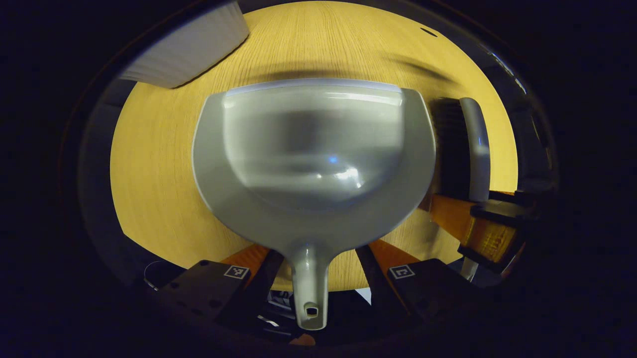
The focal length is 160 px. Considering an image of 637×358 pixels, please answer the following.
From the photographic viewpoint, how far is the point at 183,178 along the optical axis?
0.127 meters

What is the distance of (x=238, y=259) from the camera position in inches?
3.47

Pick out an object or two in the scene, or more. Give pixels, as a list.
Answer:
- pale ribbed grey block [189,44]

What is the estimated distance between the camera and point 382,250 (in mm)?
98
